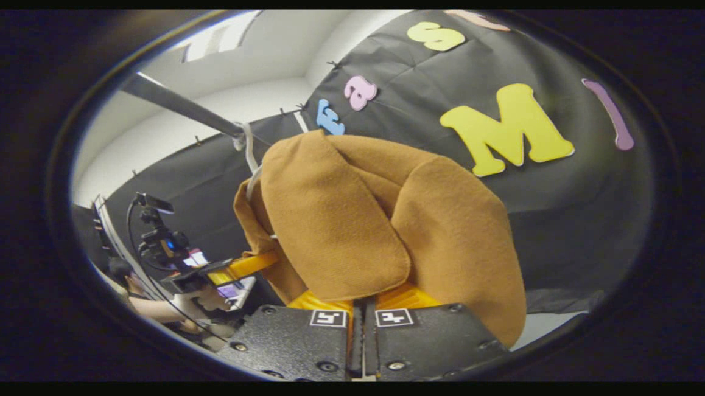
Input: Is the point at <419, 83> further away from the camera than the point at <512, 180>? Format: JSON
Output: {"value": true}
Input: Please tell me the depth of the point at <299, 128> as seen from the camera. [inches] No need to be exact. Format: JSON
Output: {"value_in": 40}
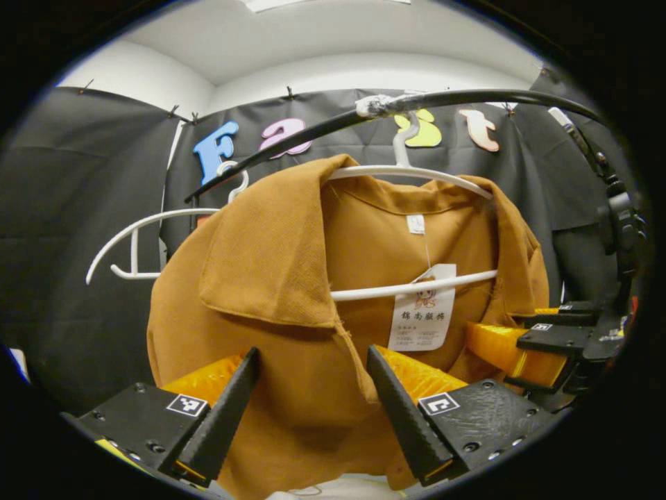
Input: Is the paper tag at pixel <424, 312> further away from the camera than the brown collared shirt at pixel <288, 278>? Format: JSON
Output: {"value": true}
Input: Please tell me the depth of the point at <455, 310> as seen from the camera. [inches] No need to be exact. Format: JSON
Output: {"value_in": 6}
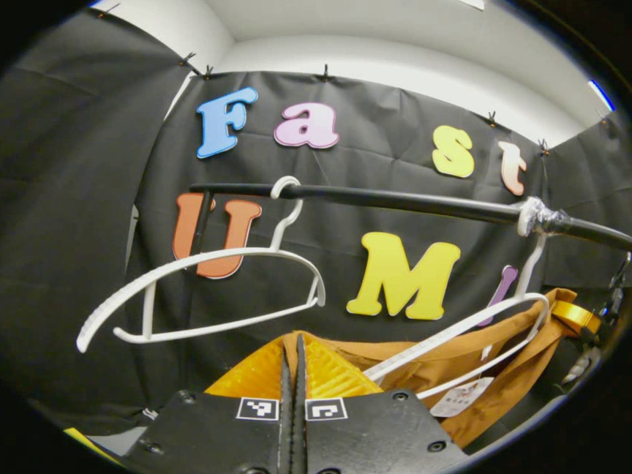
Input: Is the point at <391, 306> further away from the camera than the black rail at pixel <414, 200>? Format: JSON
Output: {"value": true}
Input: Please tell me the depth of the point at <194, 132> as seen from the camera. [inches] No need to be exact. Format: JSON
Output: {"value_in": 27}
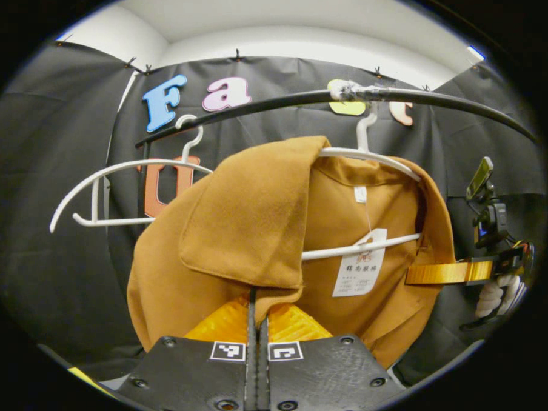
Input: Is the brown garment at pixel <248, 227> further away from the camera than the point at <392, 194>? Format: JSON
Output: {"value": false}
Input: Please tell me the depth of the point at <268, 282> as seen from the camera. [inches] No need to be exact. Format: JSON
Output: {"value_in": 4}
